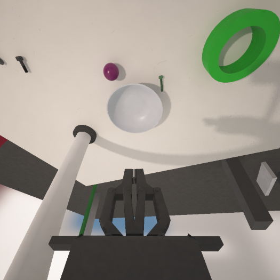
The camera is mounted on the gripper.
* **forward TCP travel left to the roll of tape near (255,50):** 21.8 centimeters
* **sideways offset of the bolt near (161,83) from fingertips:** right by 7.5 centimeters
* **lens-to-bolt near (161,83) distance:** 34.6 centimeters
* **the ball forward distance from tips along the approach axis:** 24.3 centimeters
* **L/R offset from the fingertips to the ball:** left by 5.4 centimeters
* **fingertip distance (the bowl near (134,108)):** 30.4 centimeters
* **fingertip-to-roll of tape lateral offset:** right by 24.9 centimeters
